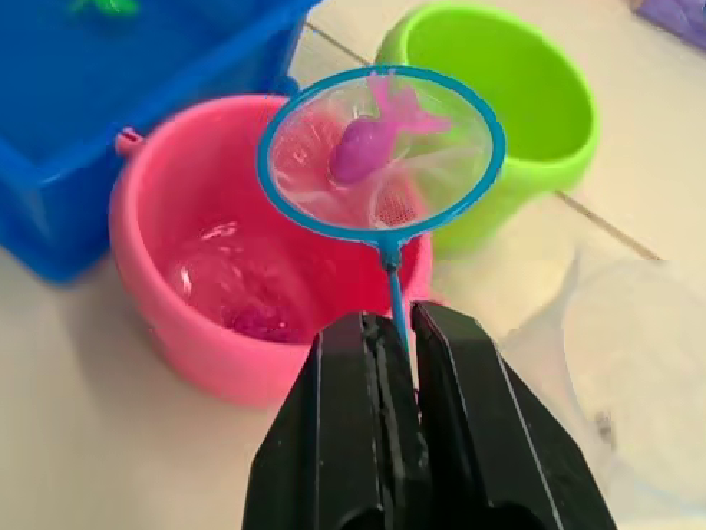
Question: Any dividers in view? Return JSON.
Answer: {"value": false}

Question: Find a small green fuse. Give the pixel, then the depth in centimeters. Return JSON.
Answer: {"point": null, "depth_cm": null}

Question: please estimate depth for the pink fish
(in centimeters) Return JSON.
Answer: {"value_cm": 18.0}

